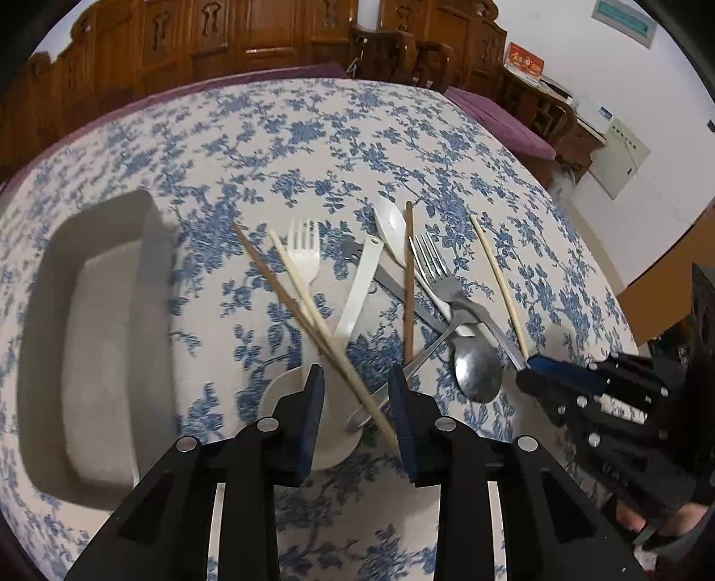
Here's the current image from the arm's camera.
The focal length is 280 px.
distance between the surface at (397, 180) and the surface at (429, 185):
37 millimetres.
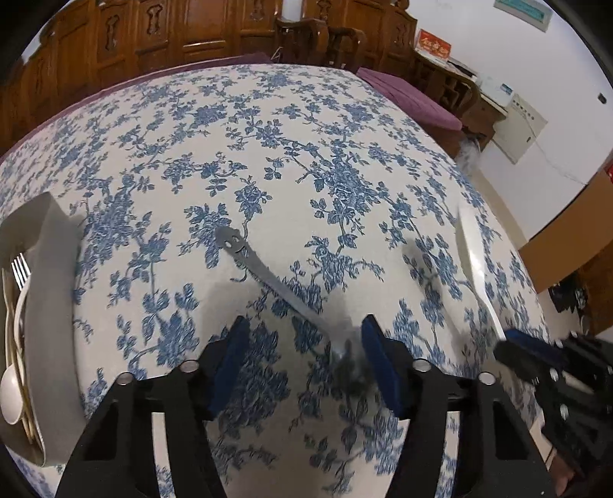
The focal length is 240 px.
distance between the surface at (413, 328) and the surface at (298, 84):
440 millimetres.
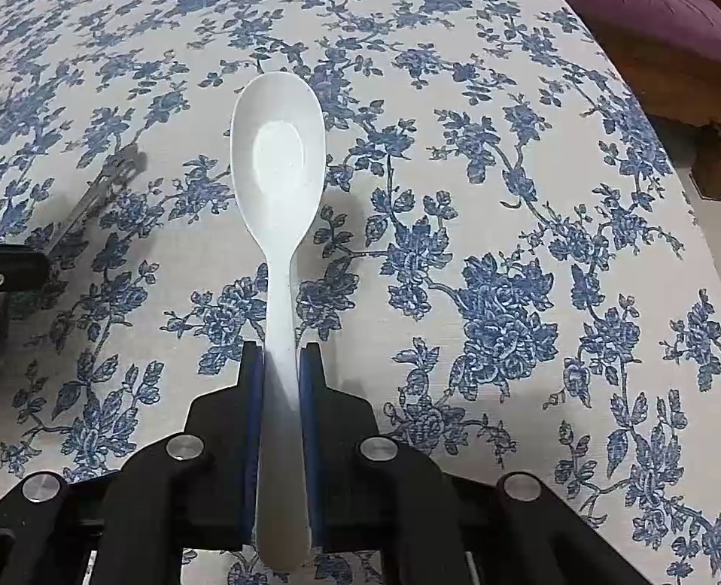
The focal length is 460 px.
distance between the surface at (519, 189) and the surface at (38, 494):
239 millimetres.
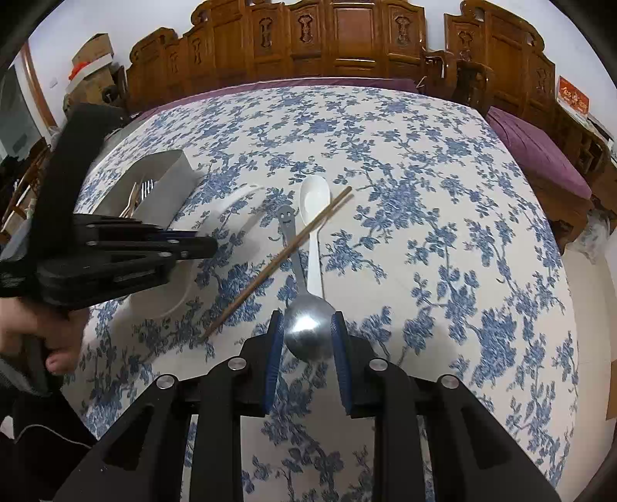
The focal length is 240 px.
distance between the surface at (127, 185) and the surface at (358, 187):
342 millimetres.
